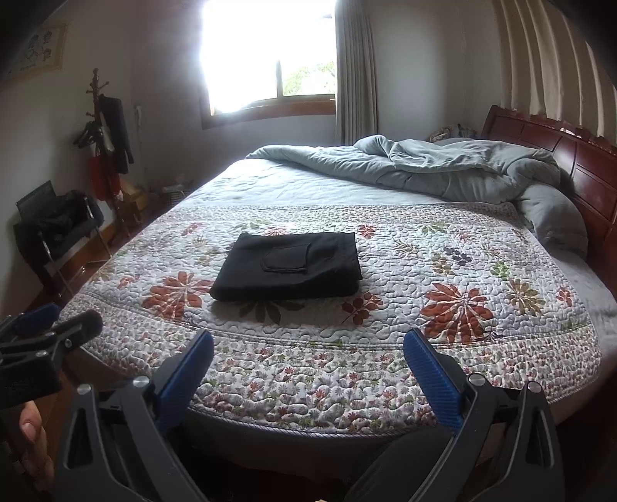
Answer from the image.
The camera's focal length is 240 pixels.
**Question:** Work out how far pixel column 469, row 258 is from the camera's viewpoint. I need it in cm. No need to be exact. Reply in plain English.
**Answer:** In camera coordinates, pixel column 469, row 258 has a depth of 54 centimetres.

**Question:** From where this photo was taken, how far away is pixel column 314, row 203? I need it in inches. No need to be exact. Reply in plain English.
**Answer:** Pixel column 314, row 203 appears at a camera distance of 38 inches.

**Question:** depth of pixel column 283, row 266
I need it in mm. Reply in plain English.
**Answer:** The z-distance from the camera to pixel column 283, row 266 is 491 millimetres.

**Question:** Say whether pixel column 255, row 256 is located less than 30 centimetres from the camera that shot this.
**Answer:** no

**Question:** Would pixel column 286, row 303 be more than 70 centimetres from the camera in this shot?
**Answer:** no

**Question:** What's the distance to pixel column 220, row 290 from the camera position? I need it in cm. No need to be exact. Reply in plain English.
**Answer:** The distance from the camera to pixel column 220, row 290 is 46 centimetres.

